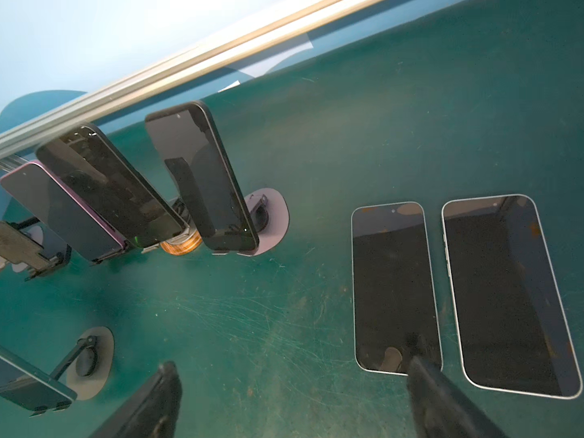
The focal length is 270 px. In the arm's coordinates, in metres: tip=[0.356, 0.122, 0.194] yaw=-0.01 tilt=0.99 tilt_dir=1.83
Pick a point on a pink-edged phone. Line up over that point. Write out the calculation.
Pink-edged phone: at (37, 189)
Going straight down, the gripper lands at: (362, 368)
Gap right in the picture ≈ -0.356 m
Gap up in the picture ≈ 0.186 m
Picture right, in the arm's axes = (cos(yaw), sin(yaw)) = (cos(-0.01), sin(-0.01)) = (1.000, -0.010)
Picture up, in the arm's axes = (-sin(yaw), cos(yaw)) = (0.010, 1.000)
Move = gap right · picture right + gap up · picture up = -0.356 · (1.000, -0.010) + 0.186 · (0.010, 1.000) = (-0.354, 0.190) m
New position = tip + move = (0.356, 0.122) + (-0.354, 0.190) = (0.002, 0.312) m
Length of the move = √((-0.354)² + 0.190²) = 0.402 m
Lined up to begin with (within 0.02 m)? 0.402 ≥ 0.02, so no
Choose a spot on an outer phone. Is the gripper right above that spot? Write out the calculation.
Outer phone: at (511, 318)
Going straight down, the gripper lands at: (362, 368)
Gap right in the picture ≈ 0.122 m
Gap up in the picture ≈ 0.033 m
Picture right, in the arm's axes = (cos(yaw), sin(yaw)) = (cos(-0.01), sin(-0.01)) = (1.000, -0.010)
Picture up, in the arm's axes = (-sin(yaw), cos(yaw)) = (0.010, 1.000)
Move = gap right · picture right + gap up · picture up = 0.122 · (1.000, -0.010) + 0.033 · (0.010, 1.000) = (0.122, 0.032) m
New position = tip + move = (0.356, 0.122) + (0.122, 0.032) = (0.478, 0.154) m
Length of the move = √(0.122² + 0.032²) = 0.126 m
Lined up (within 0.02 m)? 0.126 ≥ 0.02, so no
